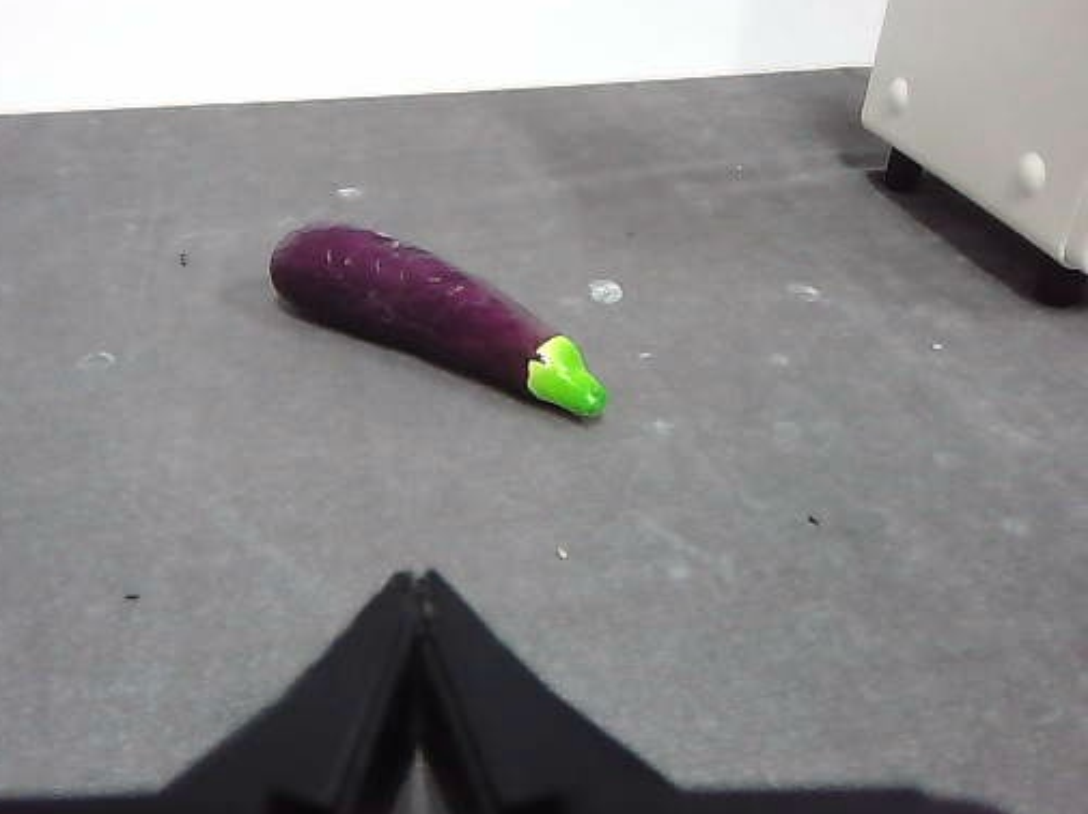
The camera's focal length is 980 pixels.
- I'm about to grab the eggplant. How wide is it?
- 1.5 in
